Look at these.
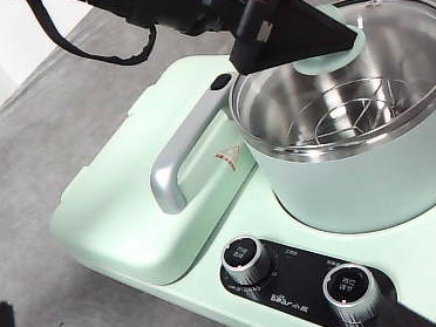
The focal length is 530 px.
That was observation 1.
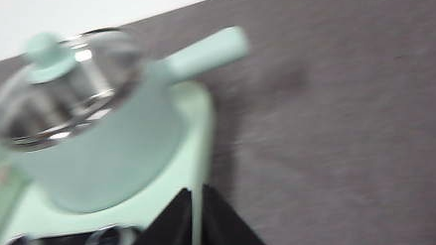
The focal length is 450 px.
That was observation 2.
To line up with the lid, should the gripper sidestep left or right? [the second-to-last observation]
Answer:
right
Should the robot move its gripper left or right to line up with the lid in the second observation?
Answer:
left
